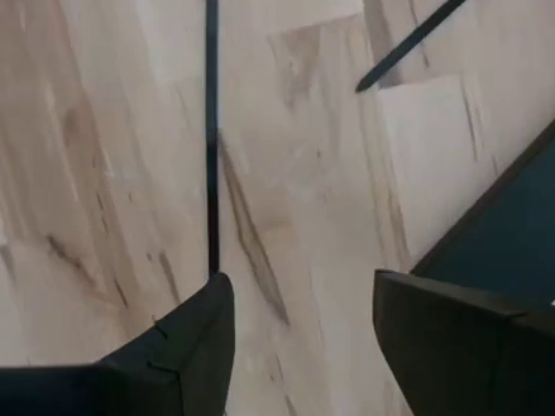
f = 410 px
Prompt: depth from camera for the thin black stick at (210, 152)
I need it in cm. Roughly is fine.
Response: about 17 centimeters

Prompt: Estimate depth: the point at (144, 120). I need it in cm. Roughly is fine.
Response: about 17 centimeters

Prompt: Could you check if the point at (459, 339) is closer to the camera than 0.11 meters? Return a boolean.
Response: true

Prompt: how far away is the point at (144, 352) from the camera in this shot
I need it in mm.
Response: about 59 millimeters

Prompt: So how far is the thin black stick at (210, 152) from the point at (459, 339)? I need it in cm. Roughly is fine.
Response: about 13 centimeters

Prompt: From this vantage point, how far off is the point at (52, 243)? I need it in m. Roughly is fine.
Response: about 0.18 meters

